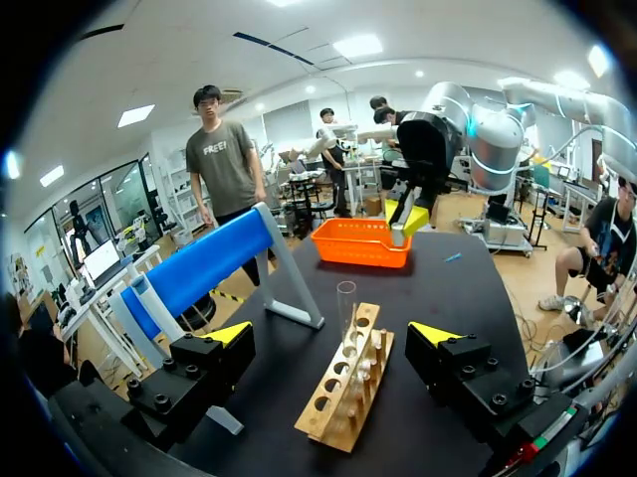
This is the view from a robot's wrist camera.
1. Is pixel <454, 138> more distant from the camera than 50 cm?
no
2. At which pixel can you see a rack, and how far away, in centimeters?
<343, 398>, 22.1 cm
